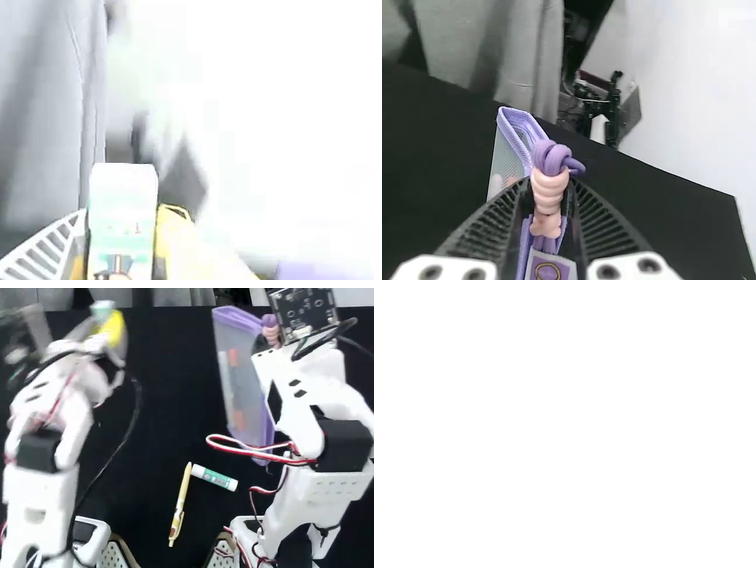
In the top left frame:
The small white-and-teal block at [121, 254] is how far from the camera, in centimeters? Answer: 12.0
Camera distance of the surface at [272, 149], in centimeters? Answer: 117.7
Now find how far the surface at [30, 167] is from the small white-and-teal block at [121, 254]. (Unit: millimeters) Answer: 645
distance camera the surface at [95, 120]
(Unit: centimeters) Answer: 72.4
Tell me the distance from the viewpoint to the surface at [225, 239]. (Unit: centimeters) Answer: 128.4
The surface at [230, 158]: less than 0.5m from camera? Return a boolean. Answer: False
